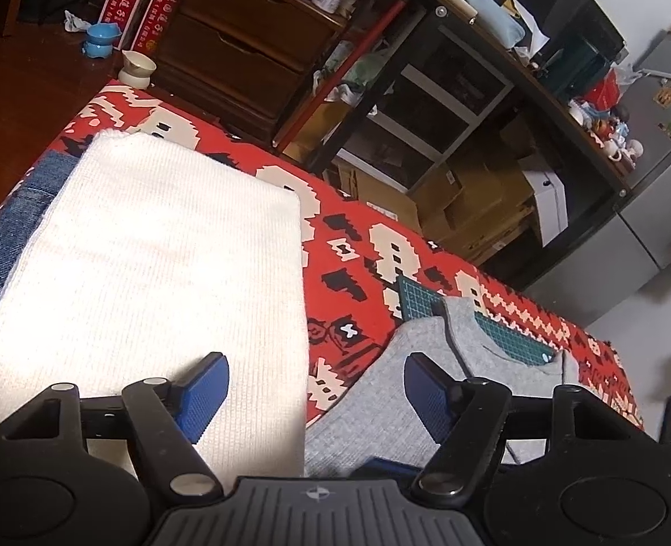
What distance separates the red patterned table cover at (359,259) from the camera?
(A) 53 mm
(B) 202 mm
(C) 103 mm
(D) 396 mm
D
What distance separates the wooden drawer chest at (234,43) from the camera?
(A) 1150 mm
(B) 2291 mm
A
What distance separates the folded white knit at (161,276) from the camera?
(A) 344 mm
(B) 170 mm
B
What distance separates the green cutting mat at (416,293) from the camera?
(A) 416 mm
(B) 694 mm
A
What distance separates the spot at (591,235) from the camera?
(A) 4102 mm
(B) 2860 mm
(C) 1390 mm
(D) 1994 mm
C
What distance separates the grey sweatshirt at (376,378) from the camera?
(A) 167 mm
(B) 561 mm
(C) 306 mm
C
